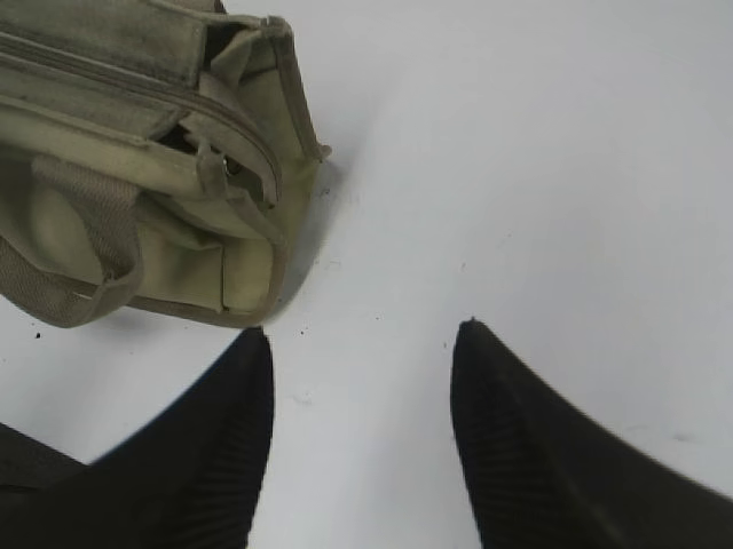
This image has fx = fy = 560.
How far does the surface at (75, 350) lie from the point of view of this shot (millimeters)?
396 millimeters
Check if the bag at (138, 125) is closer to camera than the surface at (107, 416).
Yes
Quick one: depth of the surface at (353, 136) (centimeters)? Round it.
45 centimeters
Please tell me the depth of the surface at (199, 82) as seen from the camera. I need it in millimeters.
268 millimeters
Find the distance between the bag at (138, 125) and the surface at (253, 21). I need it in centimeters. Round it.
8 centimeters
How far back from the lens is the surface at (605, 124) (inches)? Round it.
17 inches
